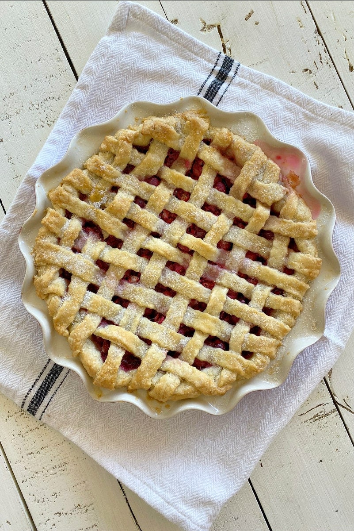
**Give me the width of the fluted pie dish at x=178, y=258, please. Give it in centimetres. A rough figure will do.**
28

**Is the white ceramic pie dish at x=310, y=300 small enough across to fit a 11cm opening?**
no

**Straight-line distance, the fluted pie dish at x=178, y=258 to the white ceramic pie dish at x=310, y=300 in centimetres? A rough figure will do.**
12

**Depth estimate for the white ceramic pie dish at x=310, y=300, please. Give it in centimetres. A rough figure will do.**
56

